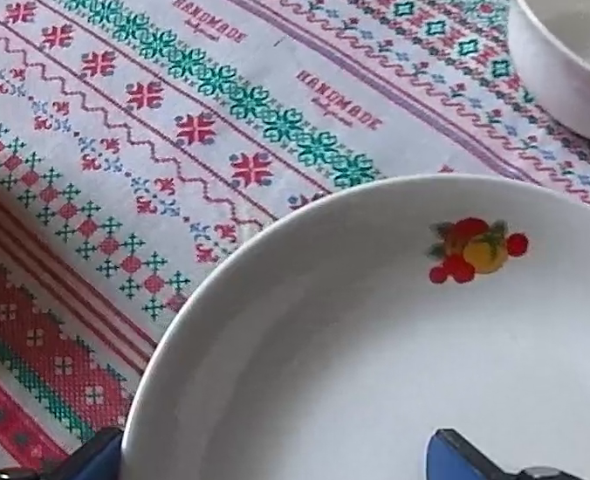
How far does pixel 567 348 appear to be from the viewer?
177mm

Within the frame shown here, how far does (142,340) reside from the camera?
0.684 feet

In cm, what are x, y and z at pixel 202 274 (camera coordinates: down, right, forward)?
(1.2, -3.1, 22.1)

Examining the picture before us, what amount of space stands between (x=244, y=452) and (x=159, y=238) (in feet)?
0.31

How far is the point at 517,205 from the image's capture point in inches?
6.99

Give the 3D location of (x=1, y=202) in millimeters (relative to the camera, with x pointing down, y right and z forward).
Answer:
(-16, -110, 228)

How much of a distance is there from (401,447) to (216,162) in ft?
0.42

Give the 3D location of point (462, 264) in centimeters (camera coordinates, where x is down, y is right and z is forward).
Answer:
(0.6, 4.8, 18.2)

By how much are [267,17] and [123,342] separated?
0.16m

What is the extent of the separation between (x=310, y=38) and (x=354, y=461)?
18.5 cm

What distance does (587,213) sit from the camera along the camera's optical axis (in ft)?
0.57

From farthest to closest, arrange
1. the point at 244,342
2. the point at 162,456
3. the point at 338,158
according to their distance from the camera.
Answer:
1. the point at 338,158
2. the point at 244,342
3. the point at 162,456

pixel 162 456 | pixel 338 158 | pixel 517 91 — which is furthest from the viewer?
pixel 517 91

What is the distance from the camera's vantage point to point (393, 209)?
176 mm

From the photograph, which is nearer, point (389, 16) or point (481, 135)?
point (481, 135)

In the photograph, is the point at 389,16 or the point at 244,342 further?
the point at 389,16

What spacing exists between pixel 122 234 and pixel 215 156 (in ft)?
0.15

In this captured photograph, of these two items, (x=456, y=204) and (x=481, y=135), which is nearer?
(x=456, y=204)

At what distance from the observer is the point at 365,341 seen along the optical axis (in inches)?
6.87

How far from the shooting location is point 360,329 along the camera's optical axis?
0.17 metres

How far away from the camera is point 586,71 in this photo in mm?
212

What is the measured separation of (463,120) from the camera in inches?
10.26

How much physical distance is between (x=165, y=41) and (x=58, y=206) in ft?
0.29
